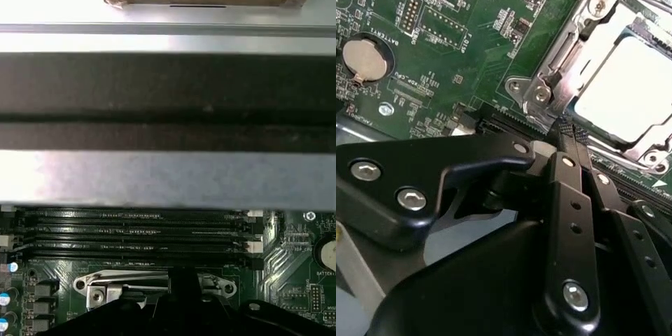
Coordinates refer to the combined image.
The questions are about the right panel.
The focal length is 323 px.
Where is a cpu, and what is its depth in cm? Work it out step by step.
Position in the image: (638, 91)
Edges: (608, 132), (658, 52)
Apparent span = sqrt((658 - 608)^2 + (132 - 52)^2) = 94 px
True span ≈ 4.3 cm
Depth = focal length * true span / apparent span = 323 * 4.3 / 94 = 14.8 cm
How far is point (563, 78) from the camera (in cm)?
14.7
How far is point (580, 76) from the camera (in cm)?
14.6
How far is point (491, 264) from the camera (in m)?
0.070
